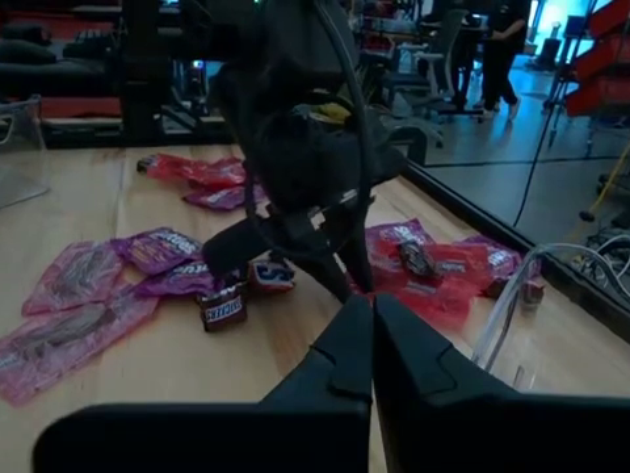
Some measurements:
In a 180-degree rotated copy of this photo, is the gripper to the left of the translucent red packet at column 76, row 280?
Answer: Yes
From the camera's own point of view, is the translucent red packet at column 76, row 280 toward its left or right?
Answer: Left
